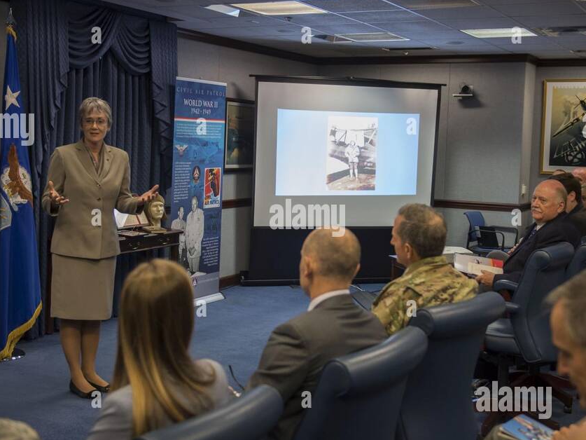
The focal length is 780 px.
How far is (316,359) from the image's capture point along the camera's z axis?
2336 millimetres

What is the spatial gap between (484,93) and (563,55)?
1005 mm

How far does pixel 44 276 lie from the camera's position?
6.11 meters

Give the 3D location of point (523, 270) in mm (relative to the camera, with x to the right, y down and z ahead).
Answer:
(1297, 286, 4379)

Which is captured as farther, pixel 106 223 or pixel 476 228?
pixel 476 228

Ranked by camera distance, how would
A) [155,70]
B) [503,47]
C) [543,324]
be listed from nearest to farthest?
[543,324]
[155,70]
[503,47]

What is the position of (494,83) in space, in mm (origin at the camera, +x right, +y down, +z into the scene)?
(2451, -1661, 9545)

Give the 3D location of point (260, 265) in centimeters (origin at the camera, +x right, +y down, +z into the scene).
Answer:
(-36, 50, 866)

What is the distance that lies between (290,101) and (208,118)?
1.30m

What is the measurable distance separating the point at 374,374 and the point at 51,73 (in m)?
4.62

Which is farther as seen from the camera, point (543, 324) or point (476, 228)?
point (476, 228)

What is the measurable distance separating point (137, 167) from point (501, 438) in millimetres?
5498

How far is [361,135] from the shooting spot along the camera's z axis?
9001mm

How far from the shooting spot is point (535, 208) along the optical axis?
4.78 meters

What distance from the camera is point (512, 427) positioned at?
6.87ft

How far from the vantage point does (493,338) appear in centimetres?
443

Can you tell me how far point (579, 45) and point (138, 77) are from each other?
4625mm

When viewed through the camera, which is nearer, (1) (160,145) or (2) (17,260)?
(2) (17,260)

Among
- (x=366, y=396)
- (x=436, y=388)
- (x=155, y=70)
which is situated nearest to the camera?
(x=366, y=396)

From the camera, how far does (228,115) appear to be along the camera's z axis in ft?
27.7

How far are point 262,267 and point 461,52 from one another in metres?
3.56

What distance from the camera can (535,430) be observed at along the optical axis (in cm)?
210

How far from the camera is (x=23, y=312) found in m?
5.58
